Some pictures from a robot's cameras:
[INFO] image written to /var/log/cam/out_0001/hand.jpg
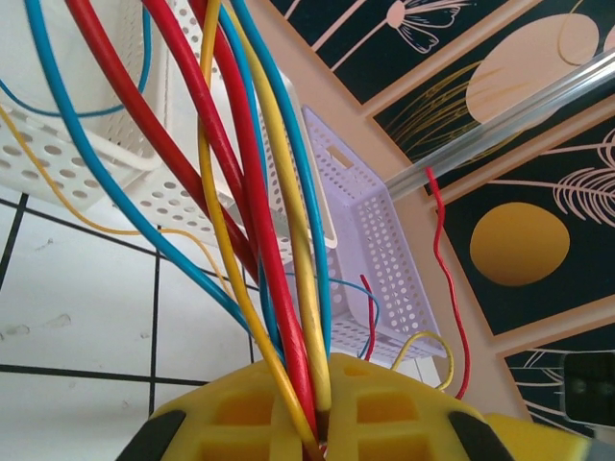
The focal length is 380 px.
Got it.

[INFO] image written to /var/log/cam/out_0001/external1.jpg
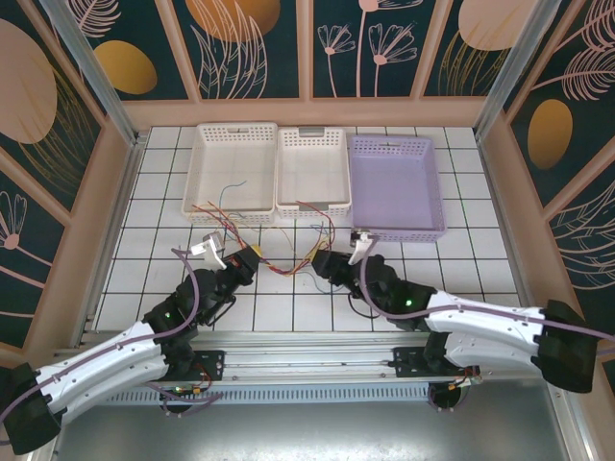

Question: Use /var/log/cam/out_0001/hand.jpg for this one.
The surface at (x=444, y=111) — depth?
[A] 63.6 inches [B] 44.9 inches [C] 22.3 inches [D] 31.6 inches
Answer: [D] 31.6 inches

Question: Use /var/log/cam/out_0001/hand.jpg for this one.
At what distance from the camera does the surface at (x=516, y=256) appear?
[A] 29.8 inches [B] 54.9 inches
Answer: [A] 29.8 inches

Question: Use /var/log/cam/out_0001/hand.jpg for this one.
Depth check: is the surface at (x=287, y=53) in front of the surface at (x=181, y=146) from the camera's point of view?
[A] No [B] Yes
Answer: [A] No

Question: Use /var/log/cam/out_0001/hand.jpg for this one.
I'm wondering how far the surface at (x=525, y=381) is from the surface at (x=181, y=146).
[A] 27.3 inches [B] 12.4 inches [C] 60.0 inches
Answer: [A] 27.3 inches

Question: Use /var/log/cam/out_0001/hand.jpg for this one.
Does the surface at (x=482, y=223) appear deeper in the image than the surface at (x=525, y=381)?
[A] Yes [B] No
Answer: [A] Yes

